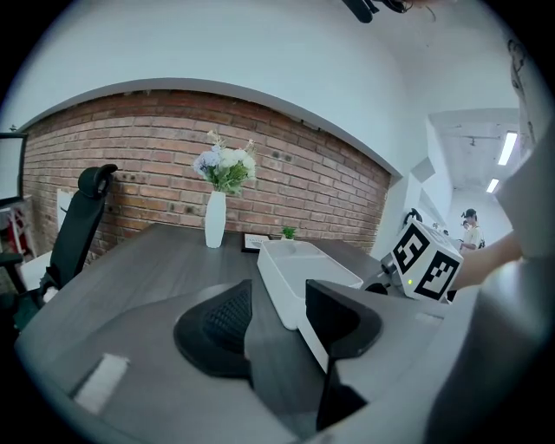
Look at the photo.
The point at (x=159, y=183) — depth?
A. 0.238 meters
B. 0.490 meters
B
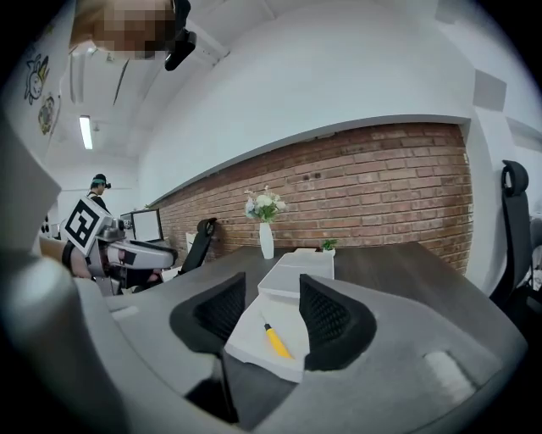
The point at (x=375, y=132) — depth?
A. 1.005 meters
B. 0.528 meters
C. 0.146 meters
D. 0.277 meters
B
